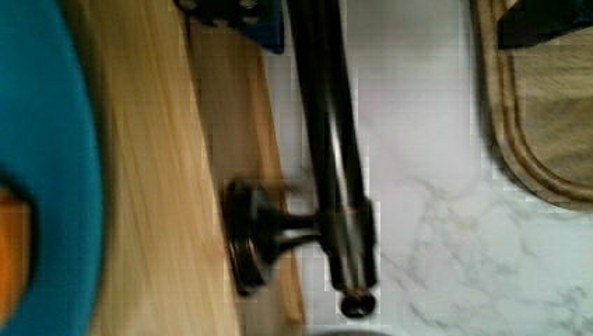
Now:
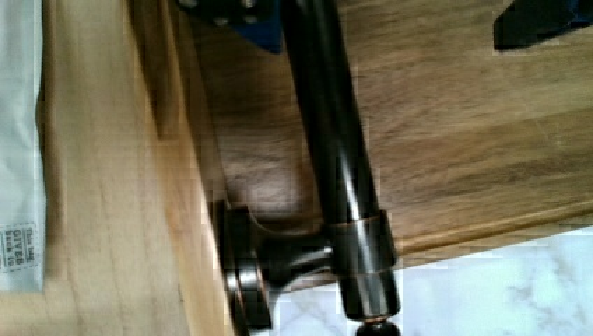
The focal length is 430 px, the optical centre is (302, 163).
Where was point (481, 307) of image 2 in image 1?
out of view
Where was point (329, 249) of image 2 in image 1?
moved
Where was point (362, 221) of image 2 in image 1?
moved
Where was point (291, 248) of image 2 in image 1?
moved
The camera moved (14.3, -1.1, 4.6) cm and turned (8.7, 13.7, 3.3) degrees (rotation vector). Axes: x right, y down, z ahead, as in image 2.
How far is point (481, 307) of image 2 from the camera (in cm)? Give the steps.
In image 1: out of view, so can't triangulate
Depth ~ 24.8 cm
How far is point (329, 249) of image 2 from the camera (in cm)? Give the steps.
In image 1: it moved, so can't triangulate
Depth ~ 16.9 cm
